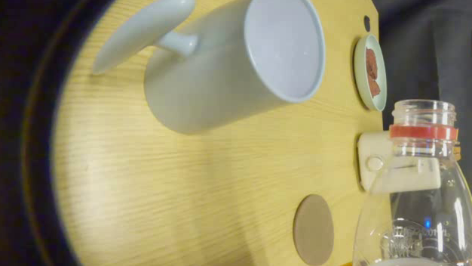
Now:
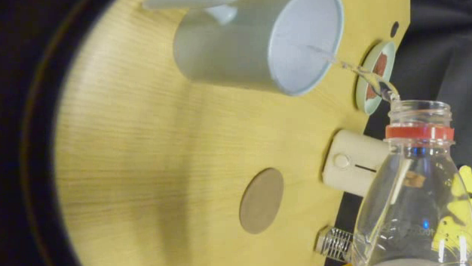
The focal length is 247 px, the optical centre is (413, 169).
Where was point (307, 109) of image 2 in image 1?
[319, 122]
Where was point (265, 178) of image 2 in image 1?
[307, 207]
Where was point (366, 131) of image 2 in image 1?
[384, 127]
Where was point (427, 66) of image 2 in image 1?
[416, 44]
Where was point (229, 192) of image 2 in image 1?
[279, 237]
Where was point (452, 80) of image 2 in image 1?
[444, 50]
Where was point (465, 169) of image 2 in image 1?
out of view
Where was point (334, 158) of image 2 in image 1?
[366, 163]
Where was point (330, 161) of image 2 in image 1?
[364, 168]
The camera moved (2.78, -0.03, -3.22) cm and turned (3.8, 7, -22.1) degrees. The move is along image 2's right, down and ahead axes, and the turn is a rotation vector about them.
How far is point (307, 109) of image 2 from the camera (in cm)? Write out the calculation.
In image 1: (319, 122)
Lens distortion: too large to triangulate
Depth ≈ 34.4 cm
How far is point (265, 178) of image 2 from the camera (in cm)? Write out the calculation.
In image 1: (307, 207)
Lens distortion: too large to triangulate
Depth ≈ 27.9 cm
